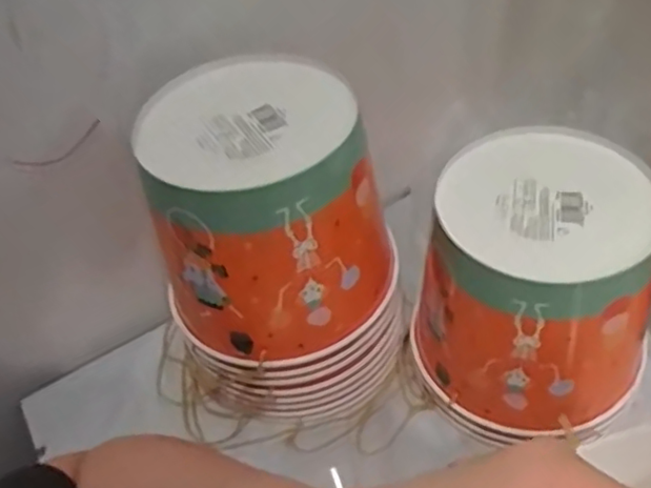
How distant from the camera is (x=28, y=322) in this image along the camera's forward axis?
534 mm

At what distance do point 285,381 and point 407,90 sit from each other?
0.267m

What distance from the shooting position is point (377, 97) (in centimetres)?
54.8

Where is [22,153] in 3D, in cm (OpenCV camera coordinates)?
(-19.3, -5.8, 43.4)

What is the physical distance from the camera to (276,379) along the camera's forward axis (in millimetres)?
436

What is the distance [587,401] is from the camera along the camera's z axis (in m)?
0.396

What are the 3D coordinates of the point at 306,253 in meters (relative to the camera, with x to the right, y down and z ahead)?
(-0.010, 0.006, 0.372)

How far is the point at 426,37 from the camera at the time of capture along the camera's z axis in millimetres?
530

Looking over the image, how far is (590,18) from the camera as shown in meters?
0.567

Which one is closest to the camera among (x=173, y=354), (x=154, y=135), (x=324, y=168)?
(x=324, y=168)

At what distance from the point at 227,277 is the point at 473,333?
146mm

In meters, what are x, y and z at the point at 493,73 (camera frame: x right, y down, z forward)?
(0.148, -0.151, 0.576)

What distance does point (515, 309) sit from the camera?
35.2 cm

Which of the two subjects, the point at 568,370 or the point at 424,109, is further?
the point at 424,109

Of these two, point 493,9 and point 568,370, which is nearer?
point 568,370

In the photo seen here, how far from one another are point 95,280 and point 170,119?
0.189m

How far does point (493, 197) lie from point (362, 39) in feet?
0.570

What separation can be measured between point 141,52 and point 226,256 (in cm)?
14.5

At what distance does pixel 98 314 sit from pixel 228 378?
16.0cm

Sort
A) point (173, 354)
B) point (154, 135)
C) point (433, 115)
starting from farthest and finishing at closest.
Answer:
point (433, 115), point (173, 354), point (154, 135)

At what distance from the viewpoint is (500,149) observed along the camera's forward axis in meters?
0.416

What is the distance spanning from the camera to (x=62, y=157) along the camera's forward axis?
0.444 meters

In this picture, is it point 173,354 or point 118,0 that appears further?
point 173,354
